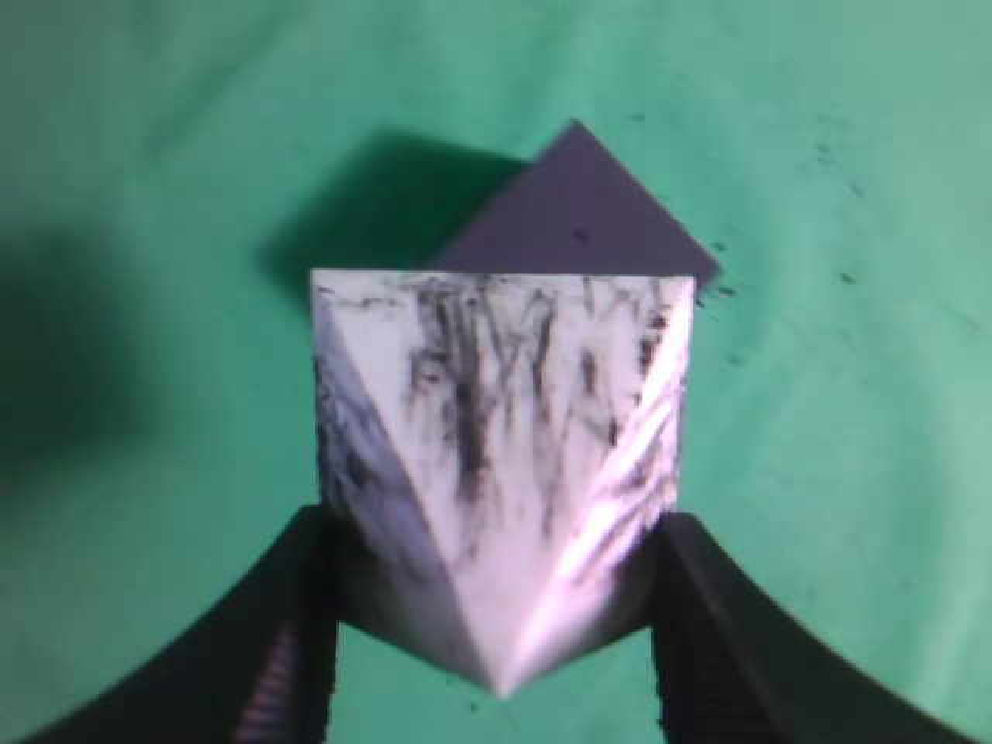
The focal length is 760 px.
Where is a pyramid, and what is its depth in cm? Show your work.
Location: (501, 409)
Endpoints: (494, 693), (503, 275)
Apparent size = sqrt((503 - 494)^2 + (693 - 275)^2) = 418 px
Real size ≈ 5.1 cm
Distance = focal length * real size / apparent size = 760 * 5.1 / 418 = 9.3 cm
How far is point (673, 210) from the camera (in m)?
0.28
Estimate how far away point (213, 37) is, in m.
0.28
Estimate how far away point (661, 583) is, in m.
0.10
